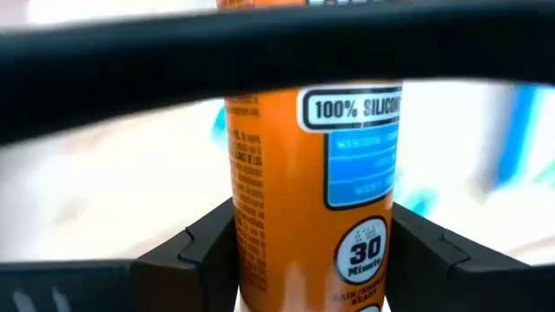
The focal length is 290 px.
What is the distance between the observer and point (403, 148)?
284mm

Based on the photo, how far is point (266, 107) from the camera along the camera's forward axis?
0.213 feet

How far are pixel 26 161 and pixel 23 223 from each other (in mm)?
60

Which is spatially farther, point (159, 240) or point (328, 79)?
point (159, 240)

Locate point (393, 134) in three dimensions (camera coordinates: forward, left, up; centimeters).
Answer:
(7.0, -2.8, 0.5)

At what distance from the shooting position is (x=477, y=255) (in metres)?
0.059

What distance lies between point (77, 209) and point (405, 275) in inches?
12.14

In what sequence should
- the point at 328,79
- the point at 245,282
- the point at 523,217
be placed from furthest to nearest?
1. the point at 523,217
2. the point at 245,282
3. the point at 328,79

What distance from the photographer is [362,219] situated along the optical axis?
70mm

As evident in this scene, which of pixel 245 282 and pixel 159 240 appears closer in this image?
pixel 245 282

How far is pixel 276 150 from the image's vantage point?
66mm

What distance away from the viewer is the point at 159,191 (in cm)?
28.3

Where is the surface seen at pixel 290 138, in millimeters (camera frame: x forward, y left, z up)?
(65, -3, 4)

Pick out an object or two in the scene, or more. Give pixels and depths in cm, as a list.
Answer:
- orange silicone tube (312, 164): 6.5 cm

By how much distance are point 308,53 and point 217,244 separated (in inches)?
1.94

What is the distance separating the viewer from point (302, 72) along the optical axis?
0.061 m

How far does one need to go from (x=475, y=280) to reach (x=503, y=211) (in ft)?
0.960

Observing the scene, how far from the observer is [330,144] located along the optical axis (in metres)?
0.065
